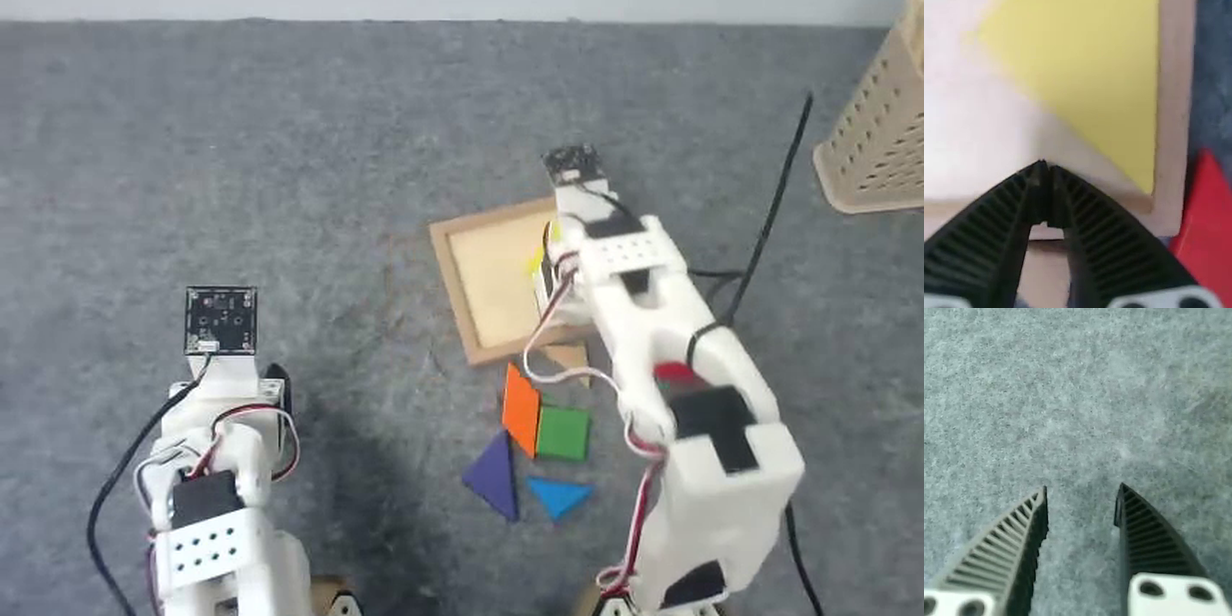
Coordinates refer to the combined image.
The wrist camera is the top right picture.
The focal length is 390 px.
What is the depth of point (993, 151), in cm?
11.9
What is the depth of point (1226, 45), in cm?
10.6
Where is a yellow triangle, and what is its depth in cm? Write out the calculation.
Position in the image: (1087, 35)
Opposite edges: (987, 48), (1158, 50)
Size in pixels = √((1158 − 987)² + (50 − 48)²) = 171 px
Actual size ≈ 4.7 cm
Distance from the camera = focal length × actual size / size in pixels = 390 × 4.7 / 171 = 10.7 cm
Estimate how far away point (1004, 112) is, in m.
0.115
